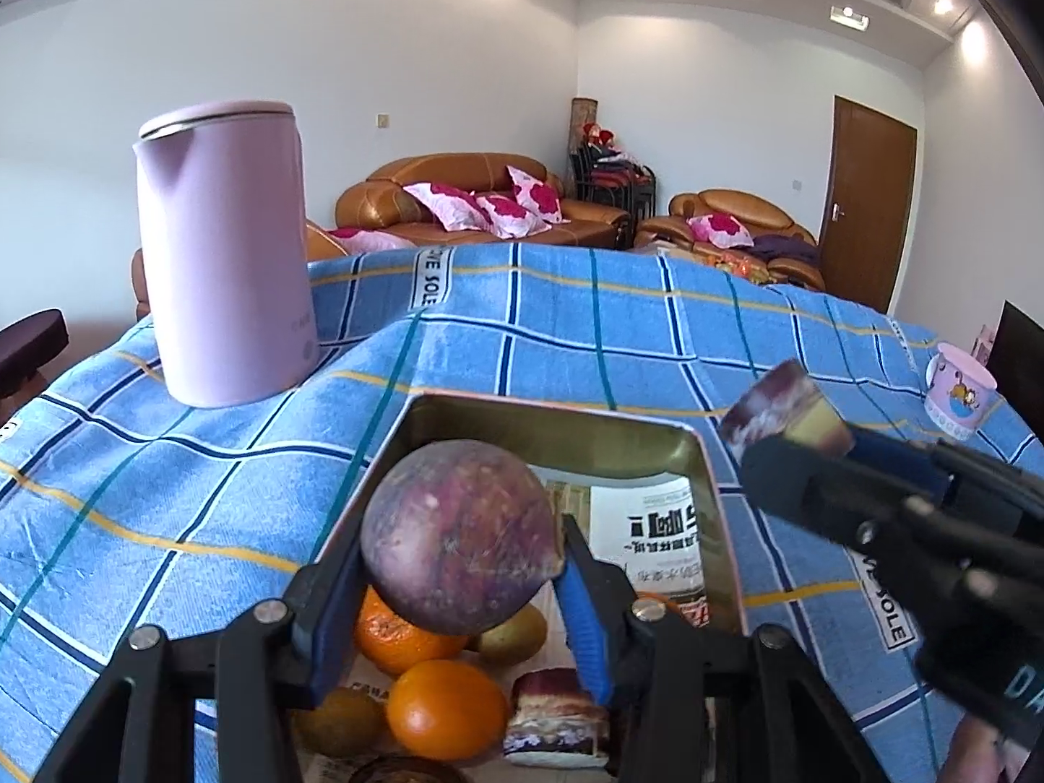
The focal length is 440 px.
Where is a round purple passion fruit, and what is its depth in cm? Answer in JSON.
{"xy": [462, 545], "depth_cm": 9.0}
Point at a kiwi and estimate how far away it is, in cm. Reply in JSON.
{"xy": [339, 719], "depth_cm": 10.9}
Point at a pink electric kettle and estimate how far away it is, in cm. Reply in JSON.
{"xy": [223, 253], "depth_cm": 24.6}
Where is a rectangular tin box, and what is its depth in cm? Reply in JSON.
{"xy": [545, 419], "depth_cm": 22.4}
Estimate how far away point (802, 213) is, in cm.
275.1
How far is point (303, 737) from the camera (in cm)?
10.6
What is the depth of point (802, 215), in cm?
276.1
